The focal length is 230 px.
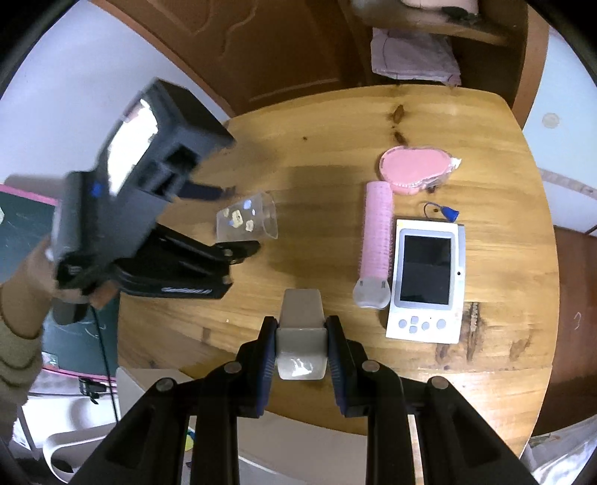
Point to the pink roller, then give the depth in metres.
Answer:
(378, 231), 0.169 metres

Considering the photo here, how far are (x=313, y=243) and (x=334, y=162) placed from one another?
9.2 centimetres

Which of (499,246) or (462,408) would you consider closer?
(462,408)

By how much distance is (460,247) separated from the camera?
5.51 inches

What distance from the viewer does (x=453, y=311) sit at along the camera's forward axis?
0.439 feet

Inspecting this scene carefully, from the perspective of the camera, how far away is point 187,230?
298mm

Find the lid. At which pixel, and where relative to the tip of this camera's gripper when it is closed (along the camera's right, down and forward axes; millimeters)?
[300,338], offset (-2, 0, -21)

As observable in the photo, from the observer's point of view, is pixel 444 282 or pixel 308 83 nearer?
pixel 444 282

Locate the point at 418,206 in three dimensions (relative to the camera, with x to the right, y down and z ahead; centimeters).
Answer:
(10.3, -5.1, 18.2)

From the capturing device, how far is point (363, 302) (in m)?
0.157

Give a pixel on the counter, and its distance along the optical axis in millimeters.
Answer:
[328,157], 229 millimeters

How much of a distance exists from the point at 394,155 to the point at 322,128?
0.343 feet

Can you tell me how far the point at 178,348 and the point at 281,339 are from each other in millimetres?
231

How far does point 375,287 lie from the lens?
0.159m

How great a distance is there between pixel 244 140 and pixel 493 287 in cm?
34.6

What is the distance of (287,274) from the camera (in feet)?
0.722

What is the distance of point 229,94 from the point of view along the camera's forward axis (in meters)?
1.009

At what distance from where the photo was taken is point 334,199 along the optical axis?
0.216m

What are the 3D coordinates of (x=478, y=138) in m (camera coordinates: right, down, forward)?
(0.188, -0.133, 0.164)

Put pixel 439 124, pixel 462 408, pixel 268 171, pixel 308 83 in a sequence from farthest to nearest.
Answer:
pixel 308 83, pixel 268 171, pixel 439 124, pixel 462 408
